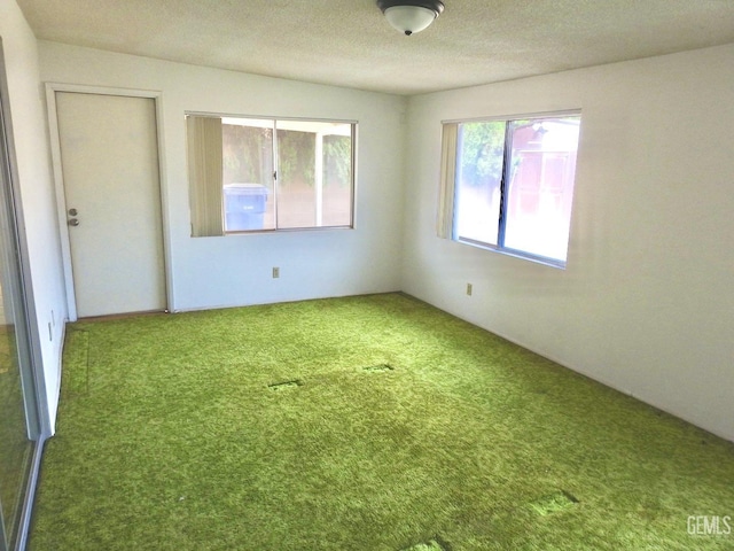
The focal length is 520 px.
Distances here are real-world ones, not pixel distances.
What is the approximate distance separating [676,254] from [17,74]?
4.12m

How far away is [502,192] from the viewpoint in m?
4.80

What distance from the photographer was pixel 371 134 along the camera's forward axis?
5.88 metres

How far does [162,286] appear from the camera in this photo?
17.3 ft

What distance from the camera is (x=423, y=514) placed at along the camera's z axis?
2.38m

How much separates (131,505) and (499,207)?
12.5 ft

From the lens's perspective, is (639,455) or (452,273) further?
(452,273)

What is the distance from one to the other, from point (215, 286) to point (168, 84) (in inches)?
78.4

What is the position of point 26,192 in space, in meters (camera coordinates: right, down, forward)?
(-1.88, -0.46, 2.89)

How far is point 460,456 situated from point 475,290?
2507mm

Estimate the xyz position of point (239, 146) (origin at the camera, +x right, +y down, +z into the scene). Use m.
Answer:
(-1.30, -1.31, 5.31)

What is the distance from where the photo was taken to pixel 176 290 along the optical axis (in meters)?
5.24

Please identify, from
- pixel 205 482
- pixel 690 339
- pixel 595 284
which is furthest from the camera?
pixel 595 284

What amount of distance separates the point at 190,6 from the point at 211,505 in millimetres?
2693

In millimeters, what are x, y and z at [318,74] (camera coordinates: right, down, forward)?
(-459, -1895, 4918)

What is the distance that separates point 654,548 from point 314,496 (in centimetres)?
149

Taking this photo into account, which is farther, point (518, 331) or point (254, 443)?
point (518, 331)

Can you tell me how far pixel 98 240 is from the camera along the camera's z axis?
16.1 feet

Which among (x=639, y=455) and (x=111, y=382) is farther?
(x=111, y=382)

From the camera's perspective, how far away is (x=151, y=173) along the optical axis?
5.04 meters

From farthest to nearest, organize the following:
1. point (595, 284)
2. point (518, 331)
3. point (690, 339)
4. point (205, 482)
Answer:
1. point (518, 331)
2. point (595, 284)
3. point (690, 339)
4. point (205, 482)

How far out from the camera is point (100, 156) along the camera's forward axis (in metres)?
4.82

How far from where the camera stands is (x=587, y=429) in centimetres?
318
